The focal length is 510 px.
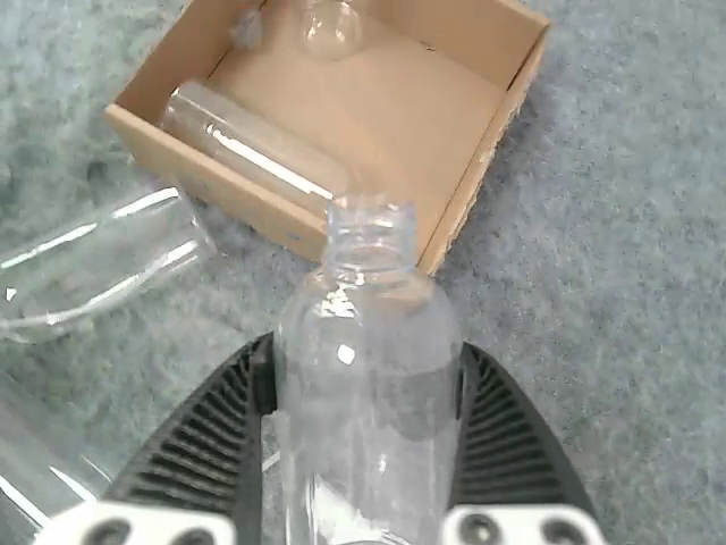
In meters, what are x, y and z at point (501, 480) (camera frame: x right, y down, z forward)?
(0.022, 0.036, 0.088)

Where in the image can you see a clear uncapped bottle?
[365,363]

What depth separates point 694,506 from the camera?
0.835 ft

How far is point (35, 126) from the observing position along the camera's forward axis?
11.13 inches

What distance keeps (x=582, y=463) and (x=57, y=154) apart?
319 mm

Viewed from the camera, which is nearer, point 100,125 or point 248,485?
point 248,485

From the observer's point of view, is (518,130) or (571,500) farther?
(518,130)

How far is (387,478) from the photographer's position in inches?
4.80

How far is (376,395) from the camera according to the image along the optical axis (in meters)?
0.117

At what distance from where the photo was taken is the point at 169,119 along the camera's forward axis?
0.903 feet

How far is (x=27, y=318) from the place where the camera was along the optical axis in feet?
0.803

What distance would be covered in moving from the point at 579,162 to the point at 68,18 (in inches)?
12.47

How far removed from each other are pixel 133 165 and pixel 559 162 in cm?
24.2

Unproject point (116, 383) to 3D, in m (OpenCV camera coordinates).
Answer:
(-0.121, 0.051, 0.241)

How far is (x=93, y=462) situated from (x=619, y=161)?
0.322 metres

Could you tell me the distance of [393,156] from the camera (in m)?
0.295

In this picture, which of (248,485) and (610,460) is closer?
(248,485)

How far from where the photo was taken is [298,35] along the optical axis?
0.310 m
